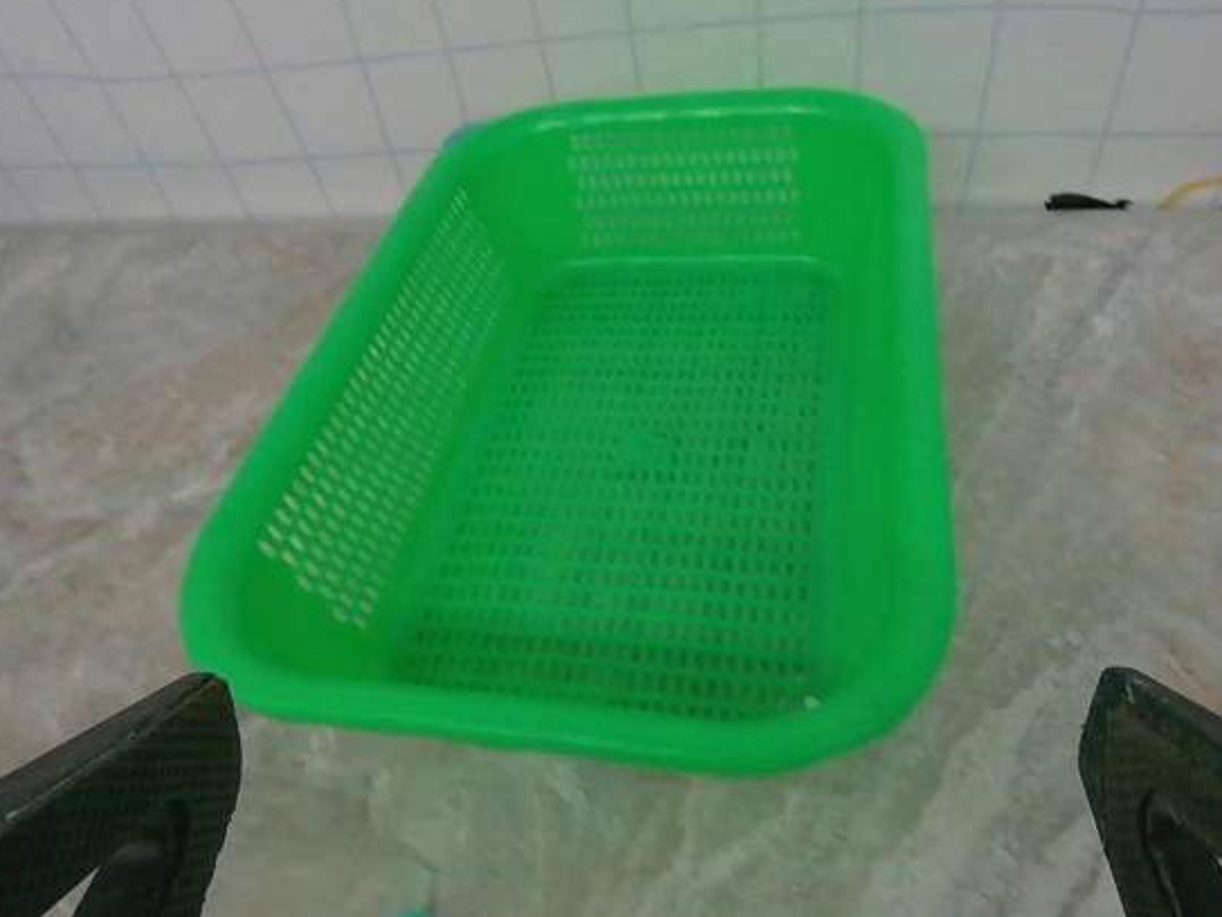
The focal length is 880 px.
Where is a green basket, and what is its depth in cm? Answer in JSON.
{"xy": [594, 486], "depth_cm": 43.2}
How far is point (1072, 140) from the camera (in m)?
0.530
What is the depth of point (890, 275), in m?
0.372
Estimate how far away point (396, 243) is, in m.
0.441
